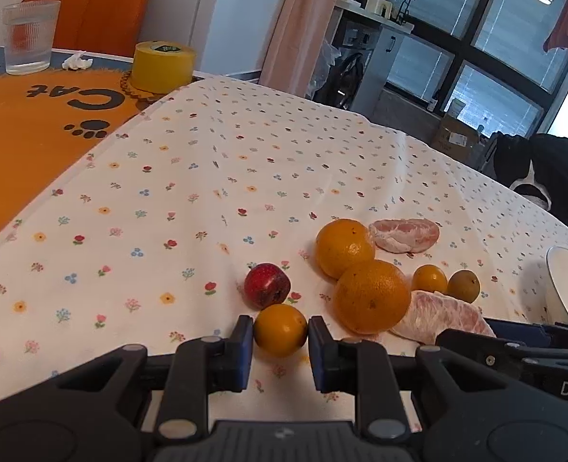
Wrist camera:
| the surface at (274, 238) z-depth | 242 mm |
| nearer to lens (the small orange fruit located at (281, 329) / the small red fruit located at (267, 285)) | the small orange fruit |
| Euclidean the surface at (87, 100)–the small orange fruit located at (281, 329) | 341 mm |
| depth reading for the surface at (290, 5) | 990 mm |
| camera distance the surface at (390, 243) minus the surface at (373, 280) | 81 mm |
